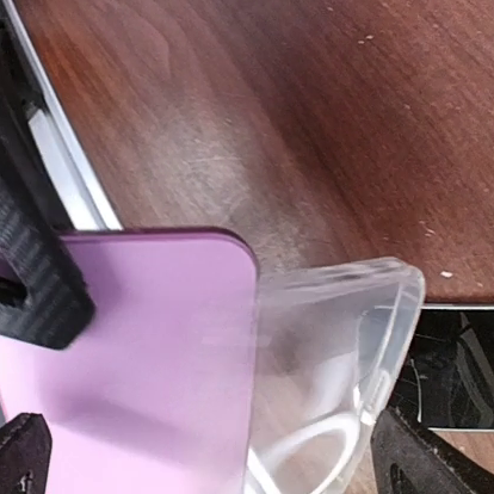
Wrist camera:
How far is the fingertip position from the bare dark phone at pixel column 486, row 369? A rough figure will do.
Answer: Looks like 6 inches.
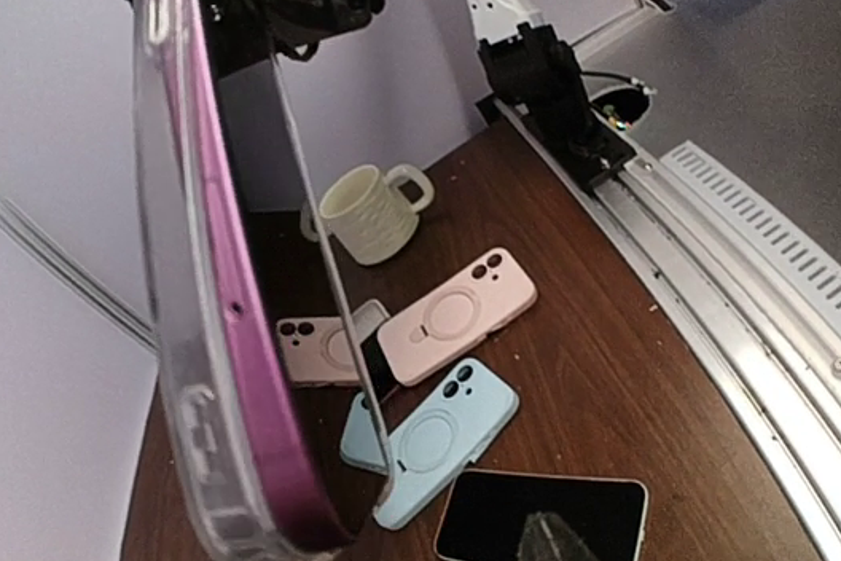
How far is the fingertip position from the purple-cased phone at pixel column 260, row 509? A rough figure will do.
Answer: Looks like 2 inches.
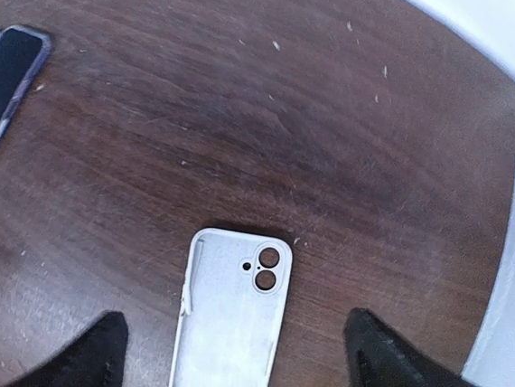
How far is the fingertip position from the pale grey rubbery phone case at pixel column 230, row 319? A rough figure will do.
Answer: Looks like 5 inches.
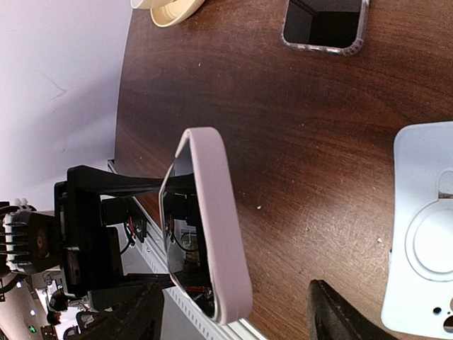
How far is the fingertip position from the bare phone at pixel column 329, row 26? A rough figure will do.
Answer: Looks like 7 inches.
